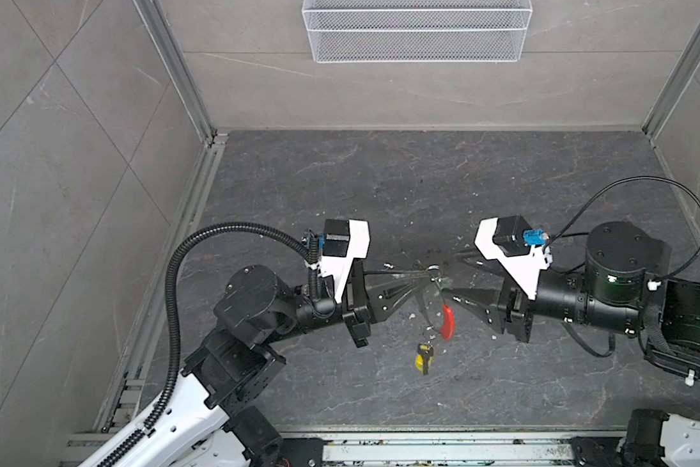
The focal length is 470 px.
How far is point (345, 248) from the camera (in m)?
0.486
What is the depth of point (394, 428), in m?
0.801
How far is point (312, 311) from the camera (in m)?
0.528
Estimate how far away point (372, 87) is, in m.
1.174
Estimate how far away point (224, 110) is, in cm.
122.1
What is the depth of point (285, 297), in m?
0.500
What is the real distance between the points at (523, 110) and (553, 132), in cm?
9.9
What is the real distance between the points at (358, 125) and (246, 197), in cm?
35.5
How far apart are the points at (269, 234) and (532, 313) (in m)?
0.288
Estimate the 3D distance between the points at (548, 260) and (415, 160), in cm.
71.6
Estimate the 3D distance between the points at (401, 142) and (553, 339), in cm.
58.5
